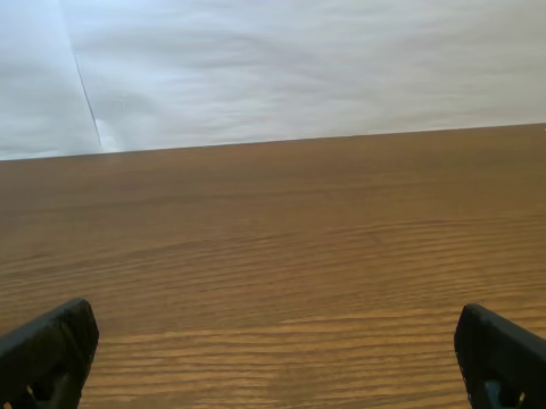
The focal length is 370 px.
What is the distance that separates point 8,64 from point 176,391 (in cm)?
53.4

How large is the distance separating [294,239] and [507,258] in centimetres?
21.4

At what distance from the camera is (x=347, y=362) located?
27.3 cm

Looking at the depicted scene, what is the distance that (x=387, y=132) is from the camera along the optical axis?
0.639 metres

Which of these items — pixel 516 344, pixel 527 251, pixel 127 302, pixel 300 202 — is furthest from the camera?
pixel 300 202

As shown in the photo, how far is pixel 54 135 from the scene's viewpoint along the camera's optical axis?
0.597m

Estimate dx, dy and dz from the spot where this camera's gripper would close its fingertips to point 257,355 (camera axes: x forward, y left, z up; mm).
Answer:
(185, 13, -85)

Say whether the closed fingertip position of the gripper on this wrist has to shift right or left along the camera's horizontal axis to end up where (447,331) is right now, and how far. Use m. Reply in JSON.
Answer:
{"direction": "right", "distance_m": 0.138}

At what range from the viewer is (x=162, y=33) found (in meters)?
0.528

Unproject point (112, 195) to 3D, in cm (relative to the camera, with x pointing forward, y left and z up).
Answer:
(49.7, 21.5, 1.1)

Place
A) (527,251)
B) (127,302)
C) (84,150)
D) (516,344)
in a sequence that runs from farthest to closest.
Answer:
(84,150), (527,251), (127,302), (516,344)

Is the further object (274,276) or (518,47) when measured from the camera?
(518,47)

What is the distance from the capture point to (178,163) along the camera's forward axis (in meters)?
0.572

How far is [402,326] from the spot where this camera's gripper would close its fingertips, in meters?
0.237

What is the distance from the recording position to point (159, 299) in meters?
0.337

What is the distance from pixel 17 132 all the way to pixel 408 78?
0.629 m

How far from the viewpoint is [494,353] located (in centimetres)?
8.0

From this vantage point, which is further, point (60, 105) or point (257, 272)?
point (60, 105)

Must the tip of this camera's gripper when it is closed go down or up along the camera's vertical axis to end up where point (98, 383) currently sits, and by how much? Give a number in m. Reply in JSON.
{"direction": "down", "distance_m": 0.100}

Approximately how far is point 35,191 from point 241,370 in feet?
1.373

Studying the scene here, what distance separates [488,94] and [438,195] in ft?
0.906

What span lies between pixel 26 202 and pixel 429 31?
0.619 meters

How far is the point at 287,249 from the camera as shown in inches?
15.27

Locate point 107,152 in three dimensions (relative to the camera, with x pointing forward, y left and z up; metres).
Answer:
(0.615, 0.273, 0.085)

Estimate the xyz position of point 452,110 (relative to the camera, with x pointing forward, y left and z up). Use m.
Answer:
(0.626, -0.304, 0.159)

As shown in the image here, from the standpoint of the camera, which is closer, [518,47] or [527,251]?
[527,251]

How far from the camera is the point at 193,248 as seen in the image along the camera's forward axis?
0.397 meters
